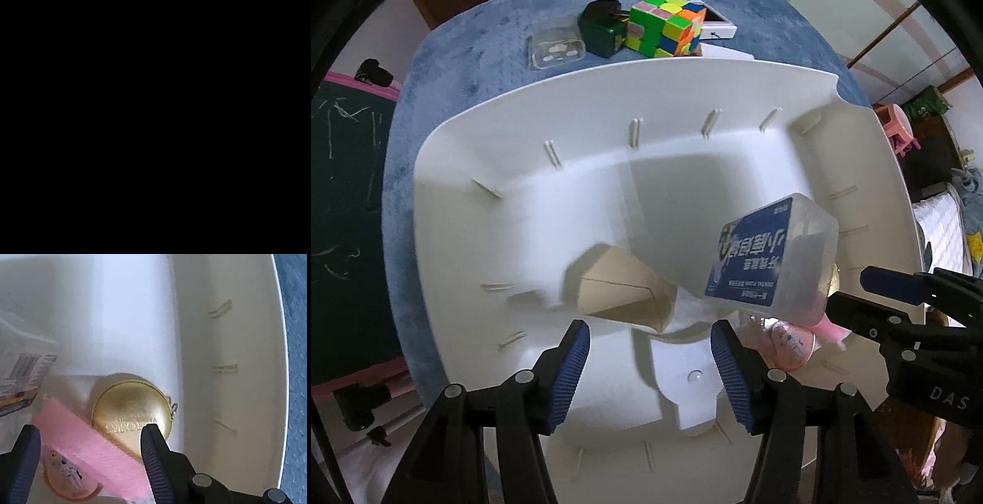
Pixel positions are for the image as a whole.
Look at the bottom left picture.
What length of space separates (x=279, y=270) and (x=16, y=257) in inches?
8.34

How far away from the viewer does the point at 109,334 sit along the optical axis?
17.7 cm

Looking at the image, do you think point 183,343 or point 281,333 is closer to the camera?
point 281,333

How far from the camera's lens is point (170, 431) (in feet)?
0.549

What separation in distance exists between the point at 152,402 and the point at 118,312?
0.219 feet

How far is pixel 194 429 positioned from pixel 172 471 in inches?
3.85

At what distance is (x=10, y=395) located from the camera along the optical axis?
0.123 meters

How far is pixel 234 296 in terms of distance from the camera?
0.453ft

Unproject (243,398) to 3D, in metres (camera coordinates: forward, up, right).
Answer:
(0.137, -0.011, 0.050)

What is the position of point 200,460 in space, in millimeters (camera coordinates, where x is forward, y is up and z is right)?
(181, -58, 36)

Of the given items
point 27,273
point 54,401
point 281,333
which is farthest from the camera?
point 27,273

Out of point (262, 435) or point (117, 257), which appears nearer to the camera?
point (262, 435)

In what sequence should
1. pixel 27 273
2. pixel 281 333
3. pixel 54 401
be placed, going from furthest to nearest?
pixel 27 273
pixel 54 401
pixel 281 333

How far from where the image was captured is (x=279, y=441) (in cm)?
9.8

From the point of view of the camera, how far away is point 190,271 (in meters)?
0.175

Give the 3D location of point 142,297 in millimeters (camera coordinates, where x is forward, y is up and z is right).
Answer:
(176, 57, -6)

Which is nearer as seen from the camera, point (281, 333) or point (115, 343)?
point (281, 333)

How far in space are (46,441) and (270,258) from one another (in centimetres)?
15.2

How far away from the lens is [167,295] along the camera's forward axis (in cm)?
17.7

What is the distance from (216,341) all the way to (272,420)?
0.272 feet

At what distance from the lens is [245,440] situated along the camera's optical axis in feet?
0.434

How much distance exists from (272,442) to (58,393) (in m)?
0.143

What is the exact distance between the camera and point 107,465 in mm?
147
